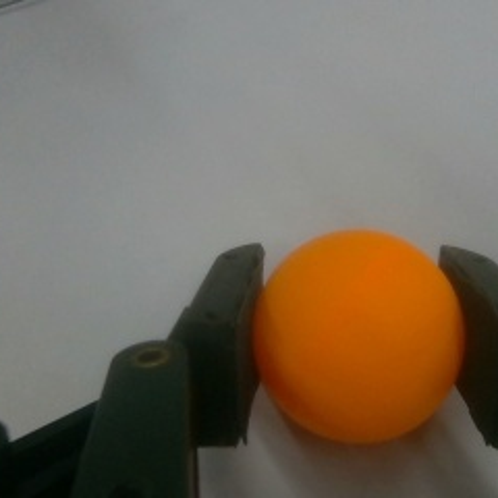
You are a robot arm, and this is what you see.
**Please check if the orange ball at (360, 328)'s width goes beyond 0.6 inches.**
Yes.

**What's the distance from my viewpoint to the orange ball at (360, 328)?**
Approximately 2.6 inches.

